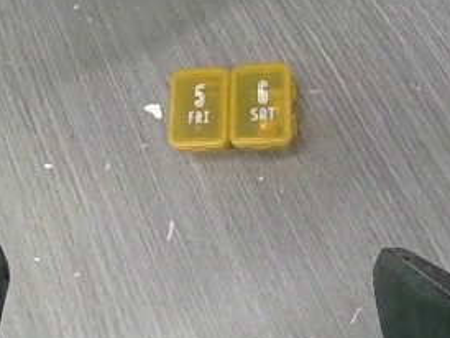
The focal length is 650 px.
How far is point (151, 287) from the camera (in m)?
0.308
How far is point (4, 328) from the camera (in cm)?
31.8
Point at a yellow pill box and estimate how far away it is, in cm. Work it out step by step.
Location: (261, 87)
Opposite edges: (263, 64), (263, 148)
Span in pixels = 148 - 64 = 84 px
True span ~ 4.1 cm
Distance from the camera = focal length * true span / span in pixels = 650 * 4.1 / 84 = 31.7 cm
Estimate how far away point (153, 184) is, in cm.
32.4
